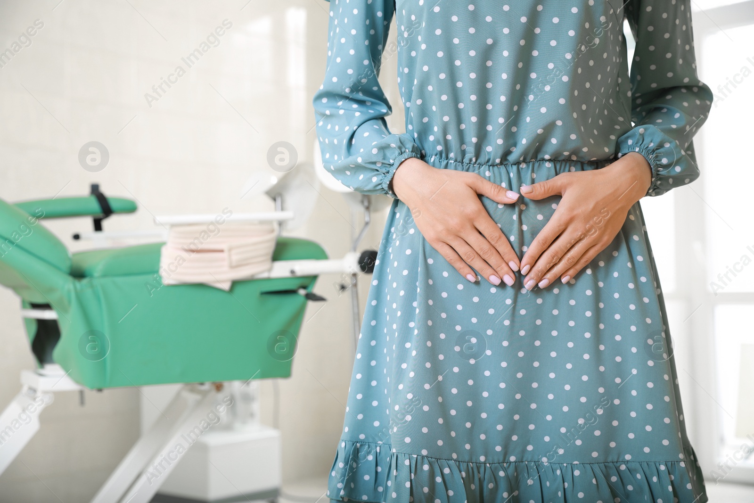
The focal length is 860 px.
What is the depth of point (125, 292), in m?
1.66
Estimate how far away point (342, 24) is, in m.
1.08
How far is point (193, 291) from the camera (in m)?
1.70
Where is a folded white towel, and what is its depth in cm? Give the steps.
Position in the image: (217, 253)
Opposite edges: (160, 262), (274, 244)
Span in the image = √((274 − 160)² + (262 − 244)²) = 115 px
Physical span ≈ 22.4 cm
Distance from the camera = focal length × physical span / span in the image = 860 × 22.4 / 115 = 167.5 cm
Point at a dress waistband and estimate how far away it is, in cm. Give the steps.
Position in the image: (518, 165)
Opposite edges: (422, 159), (614, 160)
Span in the image = √((614 − 422)² + (160 − 159)²) = 192 px
Physical span ≈ 22.6 cm
Distance from the camera = focal length × physical span / span in the image = 860 × 22.6 / 192 = 101.2 cm
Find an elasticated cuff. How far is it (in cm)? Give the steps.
Position in the image: (658, 157)
Opposite edges: (628, 131), (688, 182)
Span in the image = √((688 − 628)² + (182 − 131)²) = 79 px
Physical span ≈ 9.3 cm
Distance from the camera = focal length × physical span / span in the image = 860 × 9.3 / 79 = 101.2 cm
